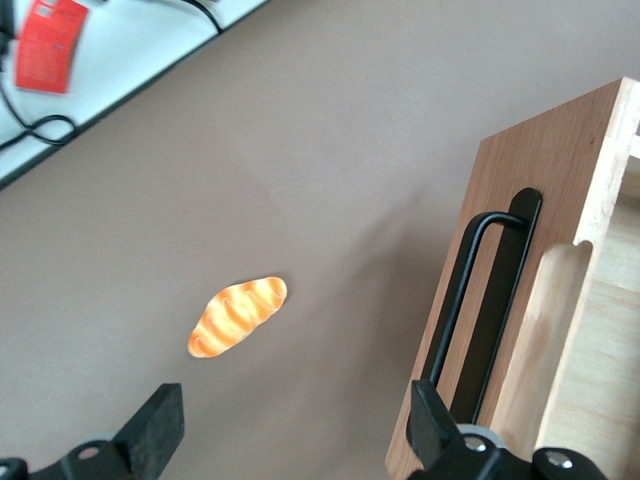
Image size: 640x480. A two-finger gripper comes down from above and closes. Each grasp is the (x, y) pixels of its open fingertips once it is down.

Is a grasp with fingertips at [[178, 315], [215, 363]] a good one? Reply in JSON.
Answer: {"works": false, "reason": "off_balance"}

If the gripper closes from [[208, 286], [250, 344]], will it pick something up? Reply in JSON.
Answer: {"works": true}

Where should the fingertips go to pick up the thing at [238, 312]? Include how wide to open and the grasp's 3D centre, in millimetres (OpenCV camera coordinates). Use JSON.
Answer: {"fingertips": [[215, 283], [257, 337]], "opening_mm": 84, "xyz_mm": [-106, 80, 475]}

